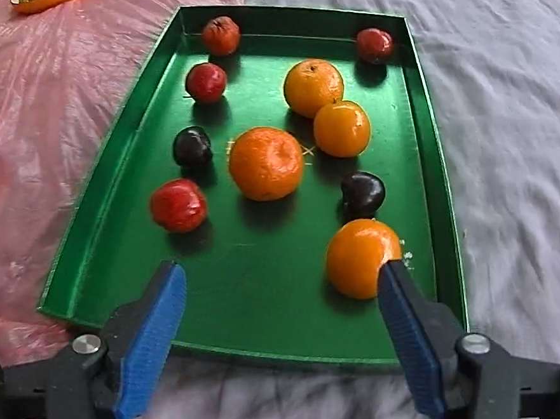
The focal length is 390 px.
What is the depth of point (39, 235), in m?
0.216
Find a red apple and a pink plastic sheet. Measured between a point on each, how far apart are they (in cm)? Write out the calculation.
Red apple: at (205, 82), depth ~ 28.6 cm
Pink plastic sheet: at (32, 99), depth ~ 30.5 cm
Gap across the image ~ 17.1 cm
Depth gap = 30.5 - 28.6 = 1.9 cm
Total distance = sqrt(gap across the image**2 + depth gap**2) = sqrt(17.1**2 + 1.9**2) = 17.2 cm
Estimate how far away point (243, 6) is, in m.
0.344
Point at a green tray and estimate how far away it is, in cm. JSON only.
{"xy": [262, 299], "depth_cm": 20.5}
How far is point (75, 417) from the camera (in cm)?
5.1
